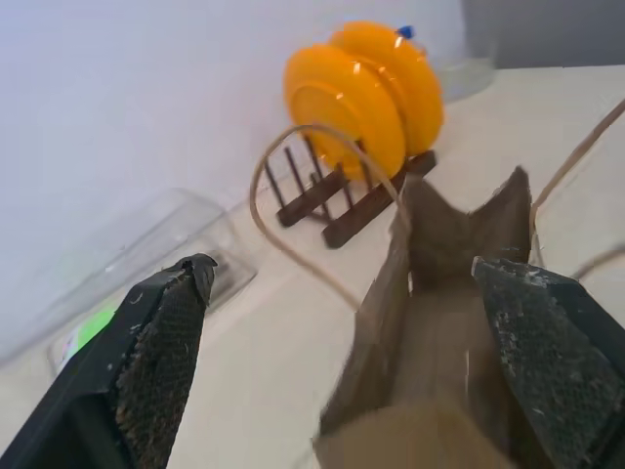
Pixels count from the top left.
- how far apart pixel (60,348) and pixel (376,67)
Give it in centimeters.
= 52.0
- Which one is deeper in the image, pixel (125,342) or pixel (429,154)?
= pixel (429,154)
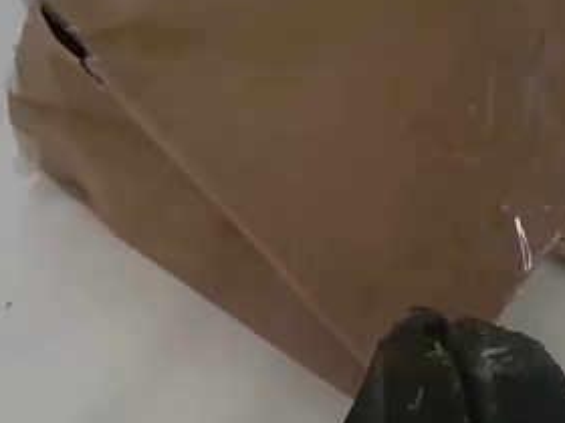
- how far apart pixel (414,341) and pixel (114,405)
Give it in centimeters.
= 14.1
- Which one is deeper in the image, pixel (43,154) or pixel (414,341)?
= pixel (43,154)
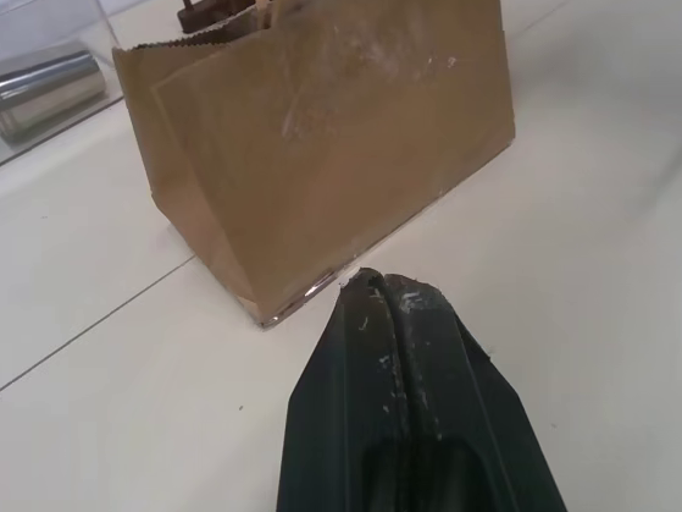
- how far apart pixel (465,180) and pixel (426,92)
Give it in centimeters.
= 6.8
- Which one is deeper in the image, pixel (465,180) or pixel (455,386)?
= pixel (465,180)
